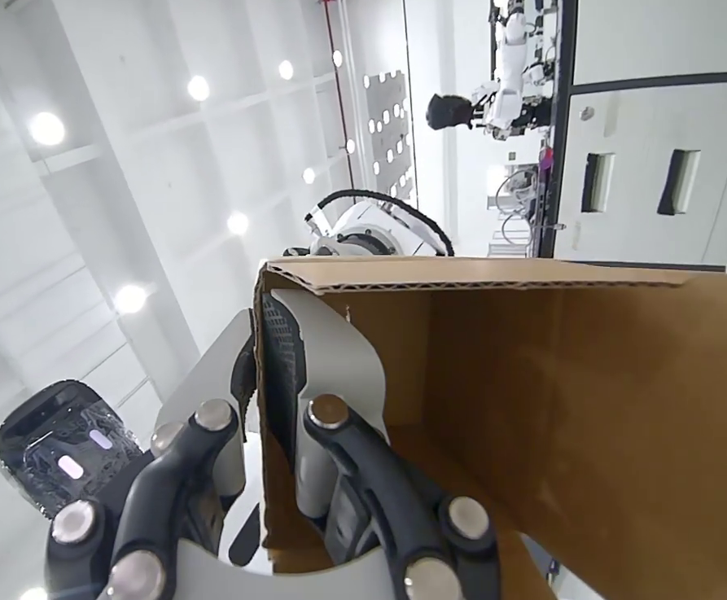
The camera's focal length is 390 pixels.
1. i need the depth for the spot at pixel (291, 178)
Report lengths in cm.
646.1
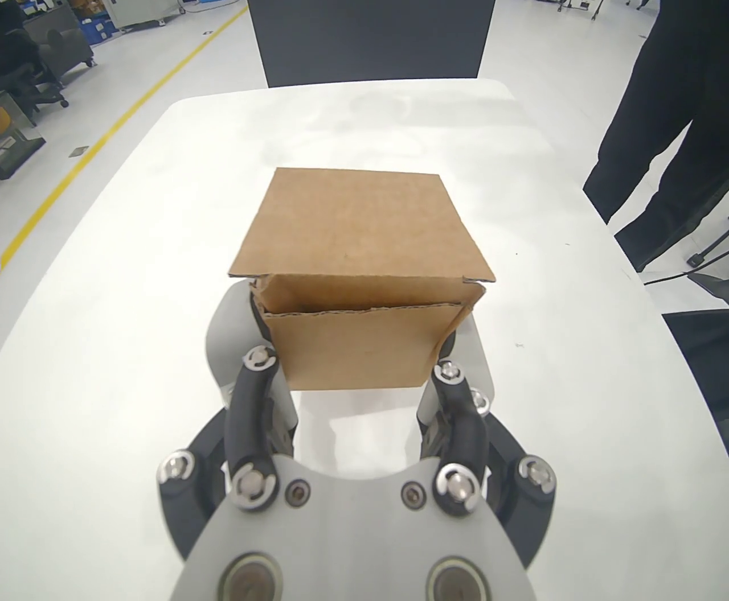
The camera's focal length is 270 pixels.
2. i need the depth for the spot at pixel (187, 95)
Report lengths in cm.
211.0
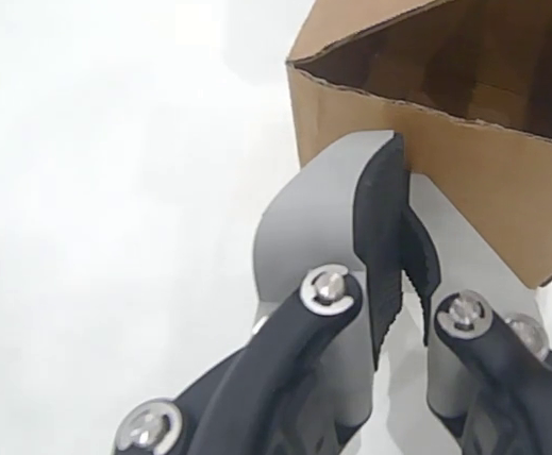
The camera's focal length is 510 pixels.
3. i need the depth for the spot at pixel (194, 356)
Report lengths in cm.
16.3
